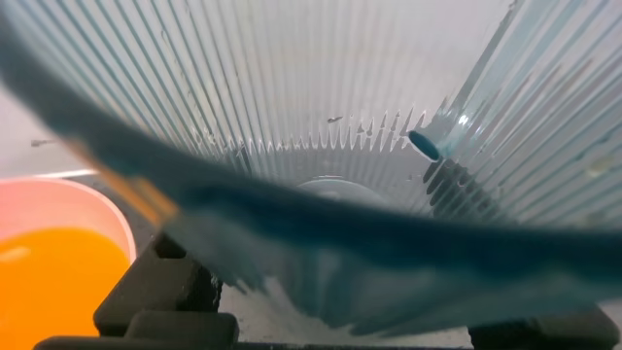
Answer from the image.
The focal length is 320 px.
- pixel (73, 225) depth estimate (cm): 19.7
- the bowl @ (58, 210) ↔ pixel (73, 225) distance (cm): 1.2
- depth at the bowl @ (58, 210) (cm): 19.3
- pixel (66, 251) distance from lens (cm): 19.8
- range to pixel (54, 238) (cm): 19.8
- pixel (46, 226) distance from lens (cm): 19.6
